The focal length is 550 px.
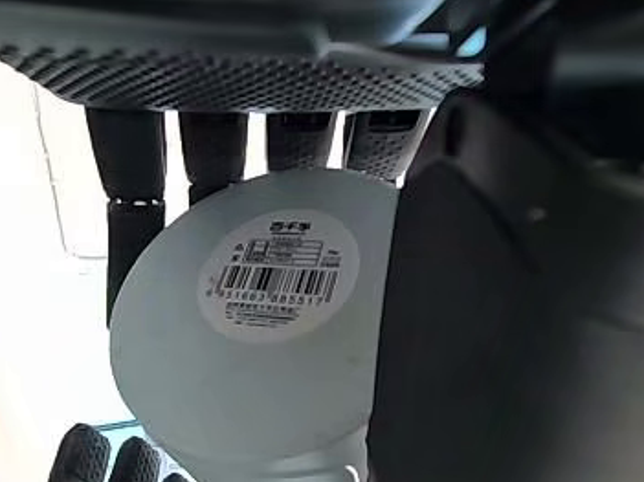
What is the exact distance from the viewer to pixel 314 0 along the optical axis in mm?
51

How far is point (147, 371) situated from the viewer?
106mm

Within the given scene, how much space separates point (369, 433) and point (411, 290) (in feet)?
0.089

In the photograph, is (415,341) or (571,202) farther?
(415,341)

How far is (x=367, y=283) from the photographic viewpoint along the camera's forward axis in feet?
0.344

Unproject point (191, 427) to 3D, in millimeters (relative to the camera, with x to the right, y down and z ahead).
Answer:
(-23, 34, 96)

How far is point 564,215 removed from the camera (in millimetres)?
46

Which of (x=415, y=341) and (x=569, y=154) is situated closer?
(x=569, y=154)

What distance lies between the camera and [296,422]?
9.1 cm

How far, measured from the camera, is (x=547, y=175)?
47 mm

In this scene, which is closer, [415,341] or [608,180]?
[608,180]

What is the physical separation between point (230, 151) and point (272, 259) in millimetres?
34

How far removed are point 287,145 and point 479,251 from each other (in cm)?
8.6

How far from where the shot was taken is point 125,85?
8.3 cm

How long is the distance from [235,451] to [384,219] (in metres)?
0.054

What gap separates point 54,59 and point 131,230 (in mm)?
74

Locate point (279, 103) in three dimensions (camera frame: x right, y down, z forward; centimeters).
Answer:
(-0.7, -2.4, 9.7)

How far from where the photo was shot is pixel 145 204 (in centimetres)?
13.8

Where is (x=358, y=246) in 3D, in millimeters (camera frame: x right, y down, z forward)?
(7, 1, 111)

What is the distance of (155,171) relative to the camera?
0.131 m

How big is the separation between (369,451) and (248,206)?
6.4 cm
